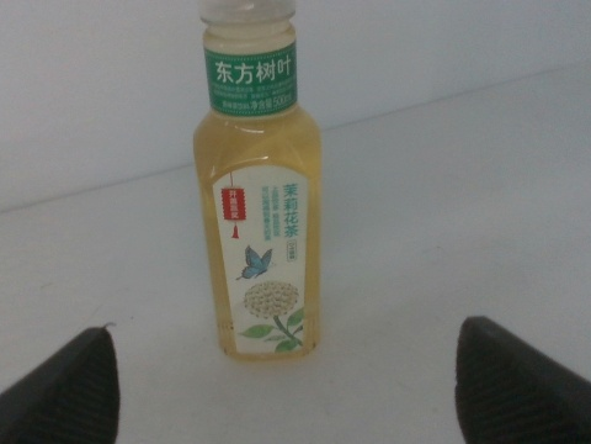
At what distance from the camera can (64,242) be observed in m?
0.411

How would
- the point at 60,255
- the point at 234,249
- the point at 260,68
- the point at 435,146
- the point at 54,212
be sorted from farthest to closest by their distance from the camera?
the point at 435,146, the point at 54,212, the point at 60,255, the point at 234,249, the point at 260,68

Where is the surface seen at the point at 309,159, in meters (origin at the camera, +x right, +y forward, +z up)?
(0.006, 0.252, 0.028)

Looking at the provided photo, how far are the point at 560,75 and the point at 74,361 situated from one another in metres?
0.683

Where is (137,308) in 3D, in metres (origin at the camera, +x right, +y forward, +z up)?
(-0.100, 0.349, -0.055)

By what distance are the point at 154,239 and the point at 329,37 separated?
259 millimetres

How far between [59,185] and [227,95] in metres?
0.284

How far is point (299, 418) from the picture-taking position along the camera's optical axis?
283 millimetres

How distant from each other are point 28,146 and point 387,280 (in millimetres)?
299

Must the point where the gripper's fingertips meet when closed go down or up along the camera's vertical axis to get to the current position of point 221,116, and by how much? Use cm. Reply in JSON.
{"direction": "up", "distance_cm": 7.8}

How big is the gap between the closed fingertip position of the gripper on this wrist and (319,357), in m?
0.203

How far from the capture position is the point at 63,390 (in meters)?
0.091

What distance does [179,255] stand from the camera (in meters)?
0.395

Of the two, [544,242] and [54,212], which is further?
[54,212]

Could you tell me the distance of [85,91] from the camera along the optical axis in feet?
1.438

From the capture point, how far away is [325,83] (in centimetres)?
55.2

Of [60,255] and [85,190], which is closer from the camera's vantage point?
[60,255]

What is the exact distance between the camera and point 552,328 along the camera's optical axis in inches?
13.16

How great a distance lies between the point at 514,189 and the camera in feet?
1.509

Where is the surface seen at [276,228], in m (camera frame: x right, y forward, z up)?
(-0.009, 0.263, -0.003)

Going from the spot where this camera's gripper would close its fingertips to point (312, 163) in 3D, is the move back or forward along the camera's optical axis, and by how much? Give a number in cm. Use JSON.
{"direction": "forward", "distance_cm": 13.4}

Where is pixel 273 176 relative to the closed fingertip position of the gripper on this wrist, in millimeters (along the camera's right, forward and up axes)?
(-7, 128, 51)

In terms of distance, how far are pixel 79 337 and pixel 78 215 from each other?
1.180 ft

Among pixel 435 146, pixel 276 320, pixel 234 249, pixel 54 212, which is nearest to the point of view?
pixel 234 249

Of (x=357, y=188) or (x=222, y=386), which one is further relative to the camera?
(x=357, y=188)

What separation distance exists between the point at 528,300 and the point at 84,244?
0.307m

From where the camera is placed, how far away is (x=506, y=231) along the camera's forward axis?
1.361 feet
